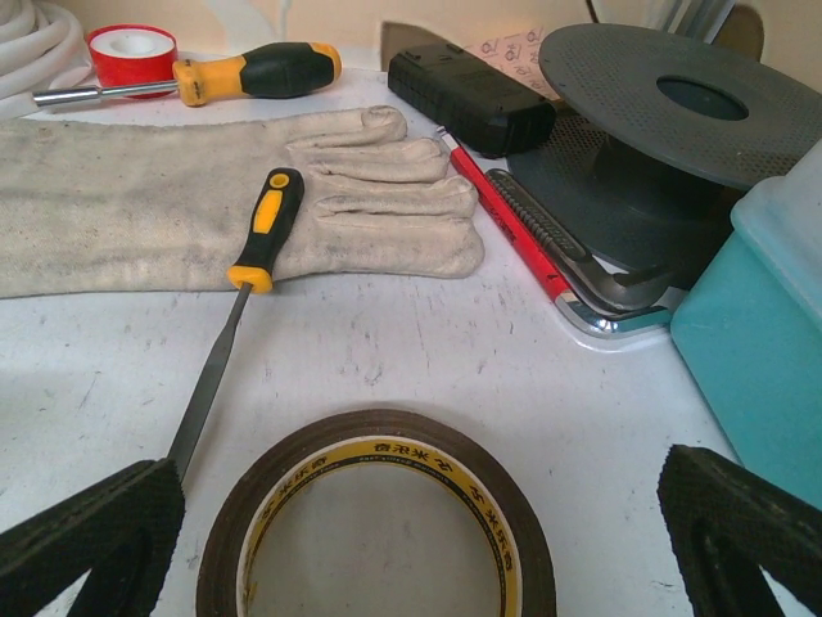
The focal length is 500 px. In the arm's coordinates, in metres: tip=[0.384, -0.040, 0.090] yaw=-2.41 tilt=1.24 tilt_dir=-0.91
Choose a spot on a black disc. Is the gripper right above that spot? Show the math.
Black disc: pixel (668, 116)
Spot straight below the gripper: (366, 590)
Offset right in the image ≈ 0.136 m
Offset up in the image ≈ 0.208 m
Image right, in the arm's axes = (cos(yaw), sin(yaw)) = (cos(-2.41), sin(-2.41)) = (-0.744, -0.668)
Image up, in the arm's axes = (-sin(yaw), cos(yaw)) = (0.668, -0.744)
Move = offset right * image right + offset up * image up = 0.136 * (-0.744, -0.668) + 0.208 * (0.668, -0.744) = (0.038, -0.246) m
New position = tip + move = (0.384, -0.040) + (0.038, -0.246) = (0.422, -0.286) m
Distance to move = sqrt(0.038^2 + (-0.246)^2) = 0.249 m
Lined up (within 0.02 m)? 0.249 >= 0.02, so no
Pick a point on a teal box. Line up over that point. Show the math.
Teal box: pixel (758, 346)
Spot straight below the gripper: (366, 590)
Offset right in the image ≈ 0.144 m
Offset up in the image ≈ 0.081 m
Image right, in the arm's axes = (cos(yaw), sin(yaw)) = (cos(-2.41), sin(-2.41)) = (-0.744, -0.668)
Image up, in the arm's axes = (-sin(yaw), cos(yaw)) = (0.668, -0.744)
Move = offset right * image right + offset up * image up = 0.144 * (-0.744, -0.668) + 0.081 * (0.668, -0.744) = (-0.053, -0.156) m
New position = tip + move = (0.384, -0.040) + (-0.053, -0.156) = (0.331, -0.196) m
Distance to move = sqrt((-0.053)^2 + (-0.156)^2) = 0.165 m
Lined up before the move (within 0.02 m)? 0.165 >= 0.02, so no
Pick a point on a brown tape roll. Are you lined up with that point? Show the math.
Brown tape roll: pixel (380, 514)
Spot straight below the gripper: (366, 590)
Offset right in the image ≈ 0.003 m
Offset up in the image ≈ 0.023 m
Image right, in the arm's axes = (cos(yaw), sin(yaw)) = (cos(-2.41), sin(-2.41)) = (-0.744, -0.668)
Image up, in the arm's axes = (-sin(yaw), cos(yaw)) = (0.668, -0.744)
Move = offset right * image right + offset up * image up = 0.003 * (-0.744, -0.668) + 0.023 * (0.668, -0.744) = (0.013, -0.019) m
New position = tip + move = (0.384, -0.040) + (0.013, -0.019) = (0.397, -0.059) m
Distance to move = sqrt(0.013^2 + (-0.019)^2) = 0.023 m
Lined up (within 0.02 m)? 0.023 >= 0.02, so no
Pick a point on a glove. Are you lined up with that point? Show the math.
Glove: pixel (193, 206)
Spot straight below the gripper: (366, 590)
Offset right in the image ≈ -0.090 m
Offset up in the image ≈ 0.141 m
Image right, in the arm's axes = (cos(yaw), sin(yaw)) = (cos(-2.41), sin(-2.41)) = (-0.744, -0.668)
Image up, in the arm's axes = (-sin(yaw), cos(yaw)) = (0.668, -0.744)
Move = offset right * image right + offset up * image up = -0.090 * (-0.744, -0.668) + 0.141 * (0.668, -0.744) = (0.161, -0.045) m
New position = tip + move = (0.384, -0.040) + (0.161, -0.045) = (0.545, -0.085) m
Distance to move = sqrt(0.161^2 + (-0.045)^2) = 0.167 m
Lined up (within 0.02 m)? 0.167 >= 0.02, so no
